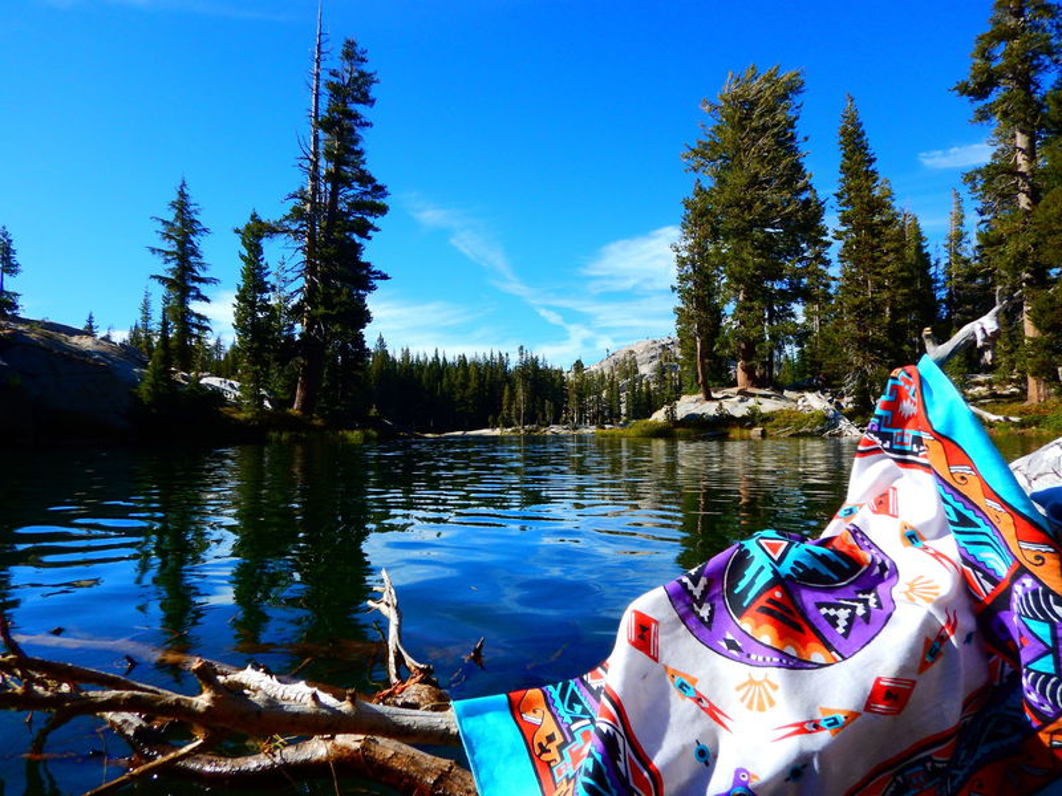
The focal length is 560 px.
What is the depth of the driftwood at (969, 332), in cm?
180.5
